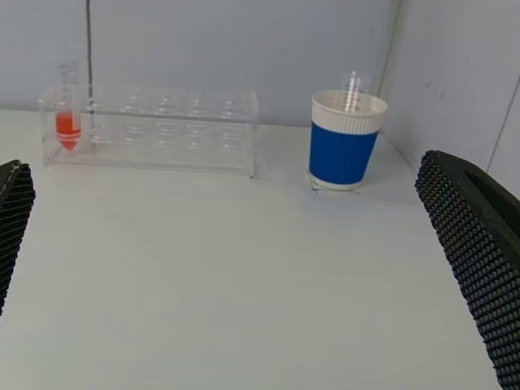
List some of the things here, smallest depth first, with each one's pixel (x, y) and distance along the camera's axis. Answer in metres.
1. blue paper cup: [343, 141]; 0.513 m
2. tube with red liquid: [67, 120]; 0.558 m

